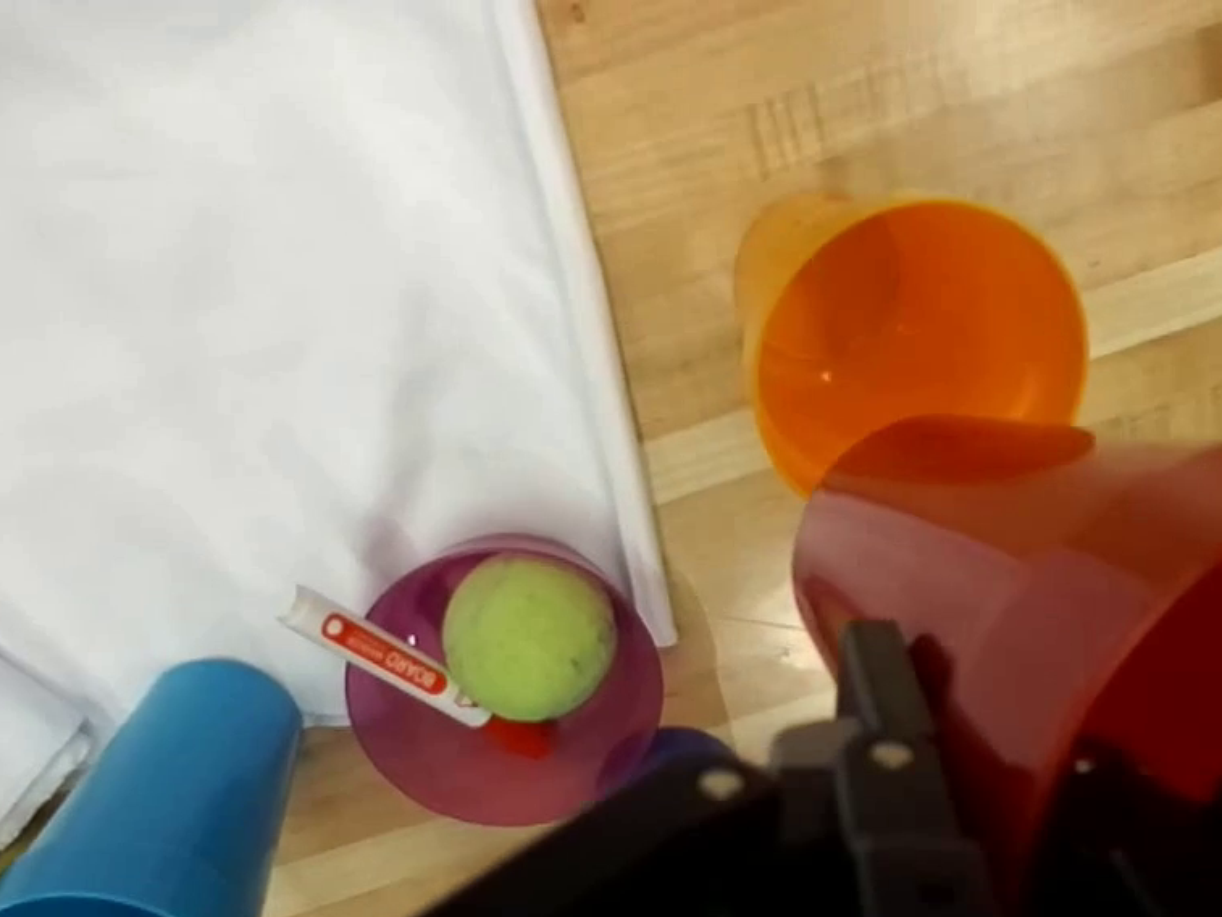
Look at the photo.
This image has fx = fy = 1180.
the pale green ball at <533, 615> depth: 42.3 cm
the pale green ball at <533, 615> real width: 6.2 cm
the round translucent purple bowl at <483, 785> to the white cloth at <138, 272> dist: 23.0 cm
